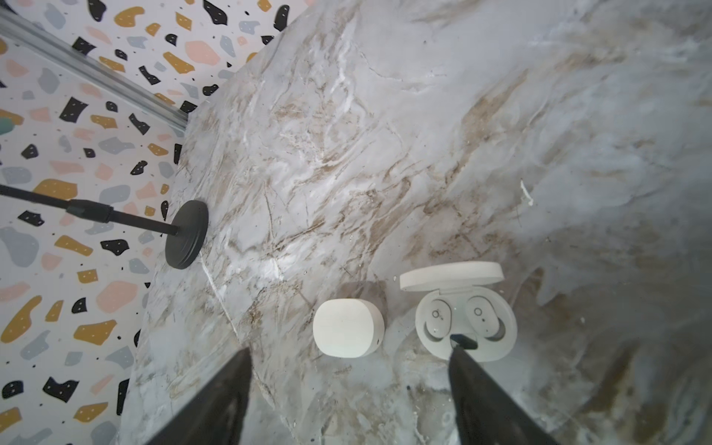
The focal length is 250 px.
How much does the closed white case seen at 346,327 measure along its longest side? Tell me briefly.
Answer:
My estimate is 2.4 in.
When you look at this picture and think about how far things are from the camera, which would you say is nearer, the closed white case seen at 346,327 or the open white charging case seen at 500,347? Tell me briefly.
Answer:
Should be the open white charging case.
